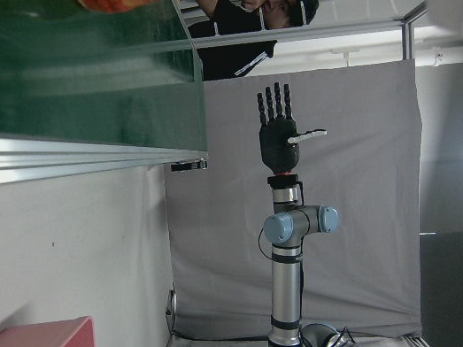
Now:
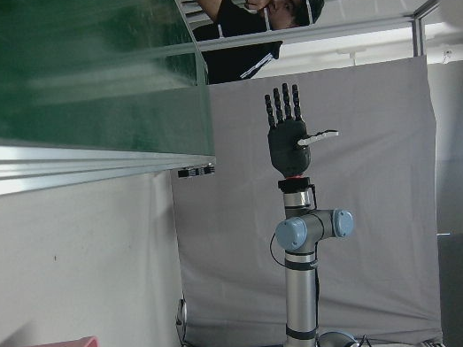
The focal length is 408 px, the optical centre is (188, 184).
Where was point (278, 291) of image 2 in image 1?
[265, 284]
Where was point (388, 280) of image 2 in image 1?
[371, 275]
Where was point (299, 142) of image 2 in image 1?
[289, 140]
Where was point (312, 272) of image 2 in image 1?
[297, 265]
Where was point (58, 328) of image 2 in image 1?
[55, 310]
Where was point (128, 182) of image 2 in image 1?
[123, 175]
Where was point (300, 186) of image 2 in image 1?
[289, 182]
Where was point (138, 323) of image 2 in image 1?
[129, 310]
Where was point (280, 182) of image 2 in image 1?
[269, 178]
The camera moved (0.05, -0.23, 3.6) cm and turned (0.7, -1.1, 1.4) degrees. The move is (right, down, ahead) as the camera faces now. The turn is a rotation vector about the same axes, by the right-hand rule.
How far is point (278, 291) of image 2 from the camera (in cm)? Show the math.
Same point in image 1: (265, 284)
Lens distortion: small
Corrected for the turn = (265, 284) rotated by (-0.7, 1.1, -1.4) degrees = (276, 288)
Parallax in y = 288 − 291 = -3 px, too small to triangulate
Depth ≈ 152.7 cm
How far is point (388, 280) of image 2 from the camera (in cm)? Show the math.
Same point in image 1: (371, 275)
Lens distortion: small
Corrected for the turn = (371, 275) rotated by (-0.7, 1.1, -1.4) degrees = (383, 276)
Parallax in x = 383 − 388 = -5 px, too small to triangulate
Depth ≈ 146.1 cm
